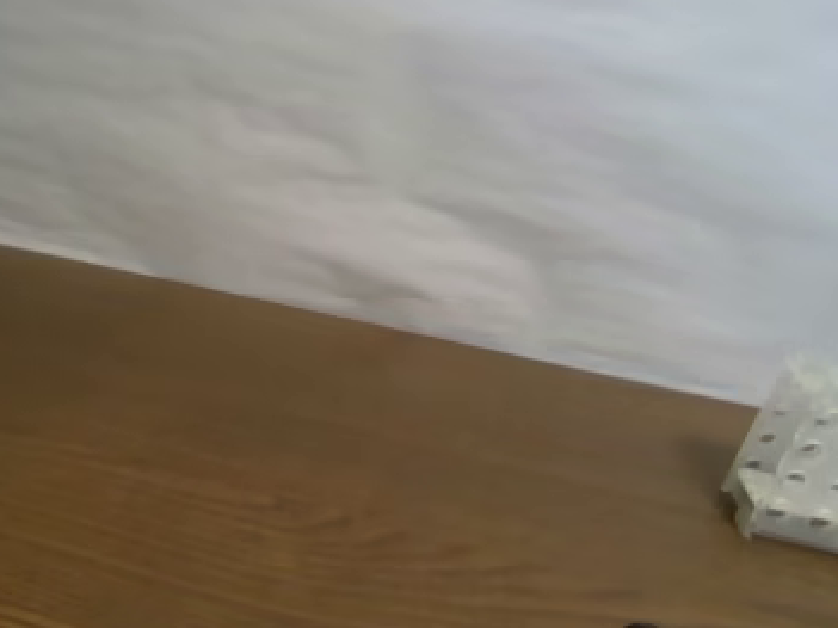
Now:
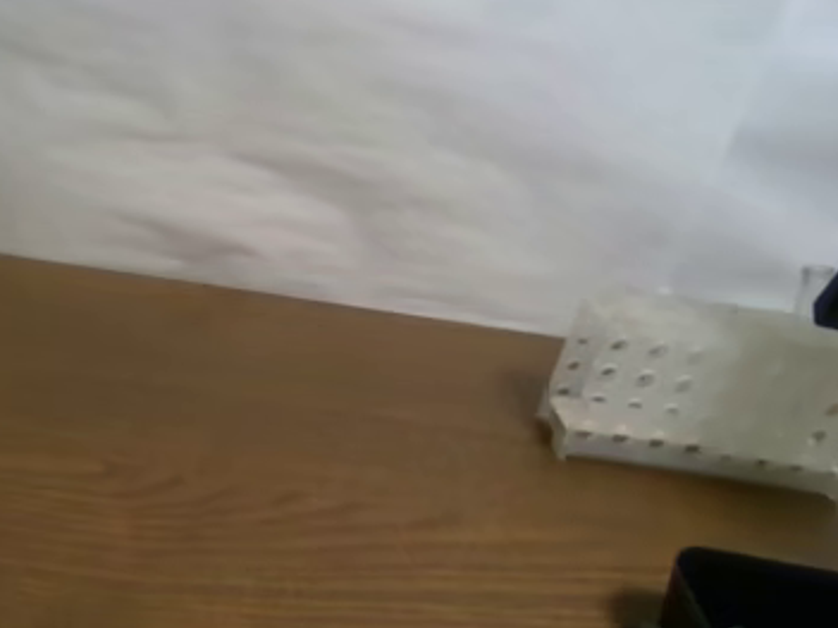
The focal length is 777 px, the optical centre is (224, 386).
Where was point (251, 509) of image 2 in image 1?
[420, 559]
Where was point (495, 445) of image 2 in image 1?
[685, 519]
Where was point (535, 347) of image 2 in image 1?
[724, 415]
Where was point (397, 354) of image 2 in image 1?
[576, 412]
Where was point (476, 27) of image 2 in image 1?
[691, 76]
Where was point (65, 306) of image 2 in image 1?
[238, 338]
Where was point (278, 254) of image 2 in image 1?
[453, 299]
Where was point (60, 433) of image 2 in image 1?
[232, 462]
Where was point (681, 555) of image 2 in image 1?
out of view
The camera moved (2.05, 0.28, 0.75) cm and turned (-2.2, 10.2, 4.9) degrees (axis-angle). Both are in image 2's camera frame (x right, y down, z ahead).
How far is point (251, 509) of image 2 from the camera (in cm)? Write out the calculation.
In image 1: (420, 559)
Lens distortion: small
Corrected for the turn = (420, 559) rotated by (2.2, -10.2, -4.9) degrees = (289, 512)
Disparity in x = 289 - 251 = 38 px
Pixels from centre = 289 - 224 = 65 px
Depth = (focal length · move right - pixels from centre · move ahead) / disparity = (777 · 2.05 - 65 · 0.75) / 38 = (1592.85 - 48.75) / 38 = 1544.1 / 38 = 40.6 cm
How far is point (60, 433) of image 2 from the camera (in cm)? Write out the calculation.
In image 1: (232, 462)
Lens distortion: small
Corrected for the turn = (232, 462) rotated by (2.2, -10.2, -4.9) degrees = (98, 438)
Disparity in x = 98 - 60 = 38 px
Pixels from centre = 98 - 224 = -126 px
Depth = (focal length · move right - pixels from centre · move ahead) / disparity = (777 · 2.05 - (-126) · 0.75) / 38 = (1592.85 - (-94.5)) / 38 = 1687.35 / 38 = 44.4 cm
